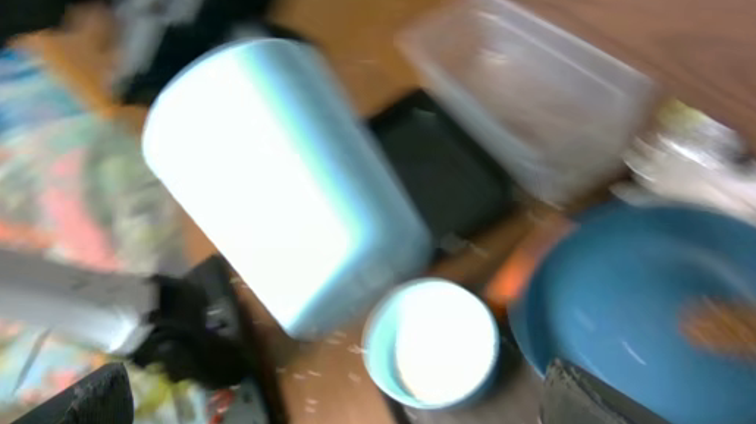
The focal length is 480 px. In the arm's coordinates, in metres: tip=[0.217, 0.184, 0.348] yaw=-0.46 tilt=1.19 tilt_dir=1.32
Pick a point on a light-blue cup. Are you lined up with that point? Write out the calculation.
Light-blue cup: at (429, 304)
Spot straight below the gripper: below the image
Offset right in the image ≈ -0.070 m
Offset up in the image ≈ 0.215 m
Image right, in the arm's axes = (cos(yaw), sin(yaw)) = (cos(-0.46), sin(-0.46)) = (0.896, -0.444)
Image up, in the arm's axes = (-sin(yaw), cos(yaw)) = (0.444, 0.896)
Move = offset right · image right + offset up · image up = -0.070 · (0.896, -0.444) + 0.215 · (0.444, 0.896) = (0.033, 0.224) m
Goal = tip + move = (0.217, 0.184) + (0.033, 0.224) = (0.250, 0.408) m
Length of the move = √(0.033² + 0.224²) = 0.226 m
Lined up (within 0.02 m)? 0.226 ≥ 0.02, so no
